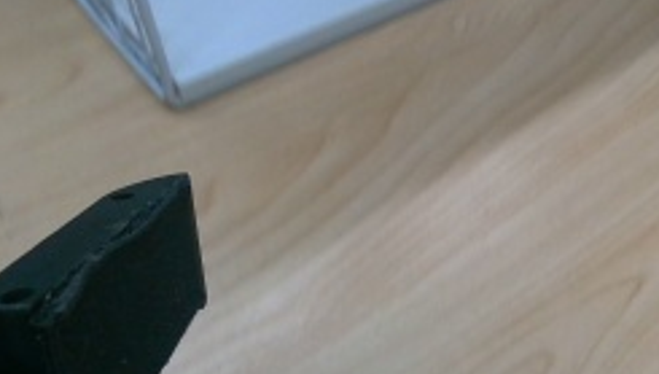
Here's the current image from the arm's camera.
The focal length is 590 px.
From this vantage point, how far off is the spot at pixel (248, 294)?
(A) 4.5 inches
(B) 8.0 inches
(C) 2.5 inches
B
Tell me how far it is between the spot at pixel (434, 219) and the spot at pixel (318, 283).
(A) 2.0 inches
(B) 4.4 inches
A
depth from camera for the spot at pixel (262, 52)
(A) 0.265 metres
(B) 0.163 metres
A
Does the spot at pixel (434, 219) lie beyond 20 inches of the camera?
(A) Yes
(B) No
B
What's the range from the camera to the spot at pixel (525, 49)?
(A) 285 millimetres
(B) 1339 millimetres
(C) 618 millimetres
A
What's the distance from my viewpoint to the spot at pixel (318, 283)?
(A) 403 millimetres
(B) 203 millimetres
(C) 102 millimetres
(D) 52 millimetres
B
